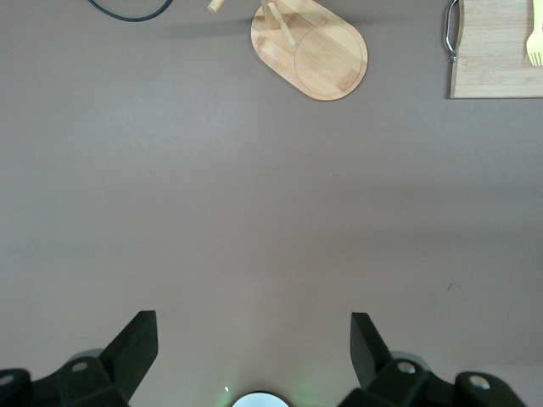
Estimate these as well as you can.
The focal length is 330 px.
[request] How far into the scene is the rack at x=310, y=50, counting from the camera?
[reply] 22.7 inches.
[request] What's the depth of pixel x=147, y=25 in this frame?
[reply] 23.4 inches.
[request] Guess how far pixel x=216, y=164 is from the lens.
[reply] 24.9 inches.
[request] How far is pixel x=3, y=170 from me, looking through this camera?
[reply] 25.9 inches.
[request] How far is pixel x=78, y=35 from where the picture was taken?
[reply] 23.8 inches.
